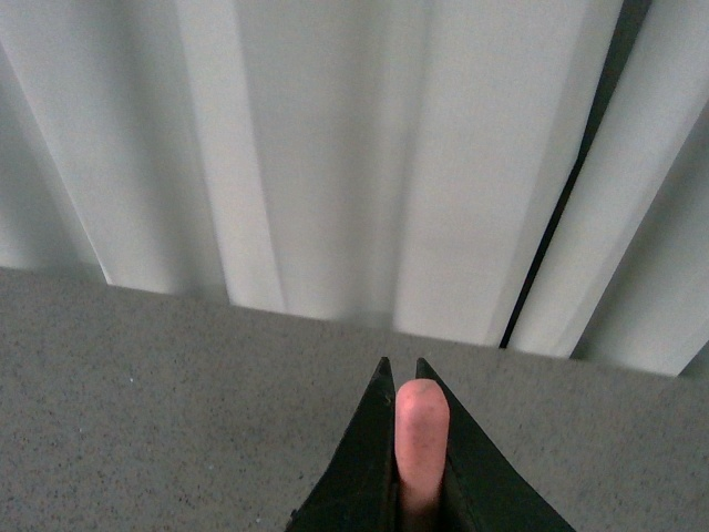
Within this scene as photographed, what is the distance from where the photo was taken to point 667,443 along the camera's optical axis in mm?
380

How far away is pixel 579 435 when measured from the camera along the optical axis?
385 mm

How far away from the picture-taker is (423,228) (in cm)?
38.4

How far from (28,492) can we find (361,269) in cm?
33.4

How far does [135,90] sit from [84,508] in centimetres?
33.5

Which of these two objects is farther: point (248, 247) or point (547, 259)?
point (248, 247)

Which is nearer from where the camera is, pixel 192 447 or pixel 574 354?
pixel 192 447

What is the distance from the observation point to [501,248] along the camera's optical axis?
37.3 cm

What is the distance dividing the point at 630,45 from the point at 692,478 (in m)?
0.341

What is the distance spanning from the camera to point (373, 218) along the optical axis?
1.385 feet

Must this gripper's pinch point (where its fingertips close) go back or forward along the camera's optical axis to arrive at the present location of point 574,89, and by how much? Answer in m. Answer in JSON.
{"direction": "forward", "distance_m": 0.183}

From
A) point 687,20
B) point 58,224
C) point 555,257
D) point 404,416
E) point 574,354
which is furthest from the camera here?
point 58,224

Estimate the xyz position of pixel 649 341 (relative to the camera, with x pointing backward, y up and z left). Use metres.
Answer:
(-0.435, -0.070, -0.293)

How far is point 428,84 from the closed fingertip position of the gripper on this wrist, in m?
0.256

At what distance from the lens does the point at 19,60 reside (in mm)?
343

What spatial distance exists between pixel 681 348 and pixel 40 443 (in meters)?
0.583

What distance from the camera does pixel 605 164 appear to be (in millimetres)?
320

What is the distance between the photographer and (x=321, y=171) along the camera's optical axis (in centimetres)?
37.1

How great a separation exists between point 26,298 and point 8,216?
10.0 centimetres

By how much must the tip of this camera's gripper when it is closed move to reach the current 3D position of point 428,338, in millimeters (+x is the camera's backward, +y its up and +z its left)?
(-363, -48, -69)

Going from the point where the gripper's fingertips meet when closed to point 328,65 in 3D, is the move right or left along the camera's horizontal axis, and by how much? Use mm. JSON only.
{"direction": "left", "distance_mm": 27}

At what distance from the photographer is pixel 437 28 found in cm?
27.7

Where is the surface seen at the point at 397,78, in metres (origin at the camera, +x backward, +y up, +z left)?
(-0.331, 0.146, -0.031)

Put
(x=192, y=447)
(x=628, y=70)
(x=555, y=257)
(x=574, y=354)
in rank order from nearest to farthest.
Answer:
(x=628, y=70) → (x=192, y=447) → (x=555, y=257) → (x=574, y=354)

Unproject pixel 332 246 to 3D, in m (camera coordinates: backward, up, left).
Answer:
(-0.430, 0.024, 0.022)

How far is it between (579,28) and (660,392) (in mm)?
347
